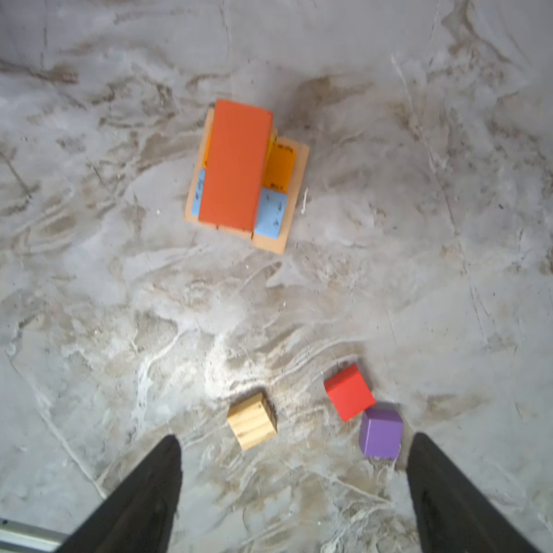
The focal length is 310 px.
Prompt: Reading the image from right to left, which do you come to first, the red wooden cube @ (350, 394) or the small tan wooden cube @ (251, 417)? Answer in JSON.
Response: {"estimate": "the red wooden cube"}

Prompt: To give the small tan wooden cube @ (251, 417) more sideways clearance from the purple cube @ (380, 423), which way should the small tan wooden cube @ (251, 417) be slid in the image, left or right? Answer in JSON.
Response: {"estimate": "left"}

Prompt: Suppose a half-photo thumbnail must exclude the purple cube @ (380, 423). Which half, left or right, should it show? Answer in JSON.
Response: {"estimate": "left"}

